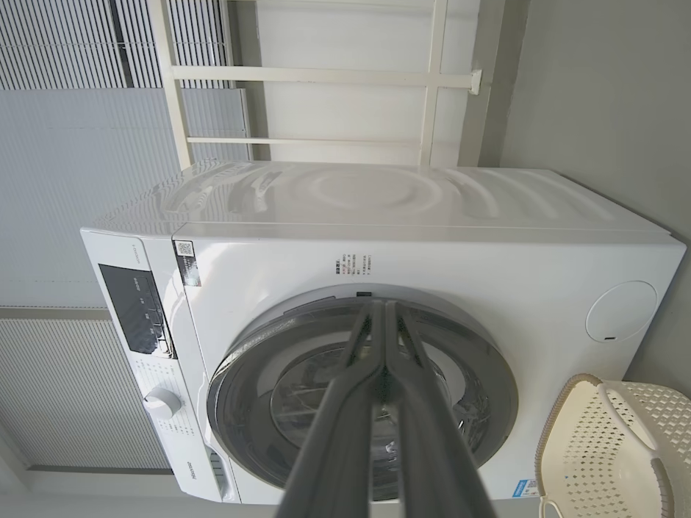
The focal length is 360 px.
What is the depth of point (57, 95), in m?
1.08
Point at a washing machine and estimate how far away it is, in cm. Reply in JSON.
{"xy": [245, 258], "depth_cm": 43.2}
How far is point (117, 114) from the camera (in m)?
1.11
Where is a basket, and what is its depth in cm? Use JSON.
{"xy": [659, 467], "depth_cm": 34.9}
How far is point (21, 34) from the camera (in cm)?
101.0
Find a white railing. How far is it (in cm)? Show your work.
Pixel: (431, 79)
Edges: (162, 80), (479, 80)
Size in the image = 479 - 162 = 317 px
Real size ≈ 88.6 cm
Depth = focal length · real size / size in the image = 360 · 88.6 / 317 = 100.6 cm
